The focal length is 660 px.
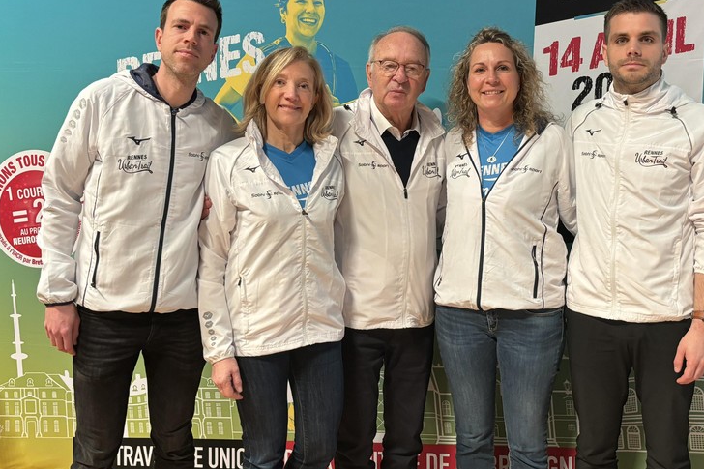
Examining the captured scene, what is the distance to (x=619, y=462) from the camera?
2436 millimetres

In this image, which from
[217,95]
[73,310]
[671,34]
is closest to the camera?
[73,310]

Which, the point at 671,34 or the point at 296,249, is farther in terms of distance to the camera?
the point at 671,34

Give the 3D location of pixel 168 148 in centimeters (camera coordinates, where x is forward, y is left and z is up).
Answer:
(190, 52, 24)

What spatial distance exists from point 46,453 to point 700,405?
2.72 meters

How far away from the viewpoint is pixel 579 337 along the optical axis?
6.55 ft

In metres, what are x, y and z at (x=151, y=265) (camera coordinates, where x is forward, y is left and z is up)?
(1.88, 0.56, -0.09)

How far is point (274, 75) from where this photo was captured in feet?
6.22

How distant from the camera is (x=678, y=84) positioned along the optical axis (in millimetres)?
2294

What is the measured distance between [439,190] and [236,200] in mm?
673

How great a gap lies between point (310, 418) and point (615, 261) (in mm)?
1022

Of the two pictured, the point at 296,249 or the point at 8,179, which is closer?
the point at 296,249

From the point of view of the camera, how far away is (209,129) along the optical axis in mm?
1979

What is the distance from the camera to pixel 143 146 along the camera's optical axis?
1881 millimetres

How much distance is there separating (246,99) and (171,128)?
229 millimetres

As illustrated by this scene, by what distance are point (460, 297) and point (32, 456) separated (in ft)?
7.12

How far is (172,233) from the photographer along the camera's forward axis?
1.90 meters

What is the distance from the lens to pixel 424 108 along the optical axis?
223 cm

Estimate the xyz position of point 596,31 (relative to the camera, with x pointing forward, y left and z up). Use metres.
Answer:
(2.37, -0.88, 0.74)

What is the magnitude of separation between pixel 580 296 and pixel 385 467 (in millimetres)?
889

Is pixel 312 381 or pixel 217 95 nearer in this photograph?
pixel 312 381

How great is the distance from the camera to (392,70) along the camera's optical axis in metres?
2.07

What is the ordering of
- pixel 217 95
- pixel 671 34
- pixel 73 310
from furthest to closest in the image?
pixel 217 95
pixel 671 34
pixel 73 310
